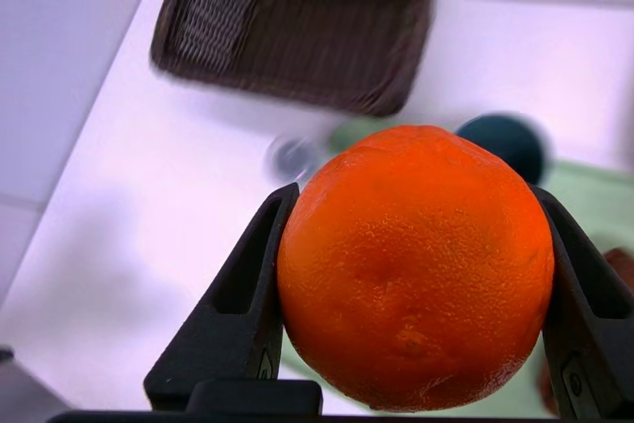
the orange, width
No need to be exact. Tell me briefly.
Probably around 6 cm.

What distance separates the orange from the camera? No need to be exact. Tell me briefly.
8 cm from the camera.

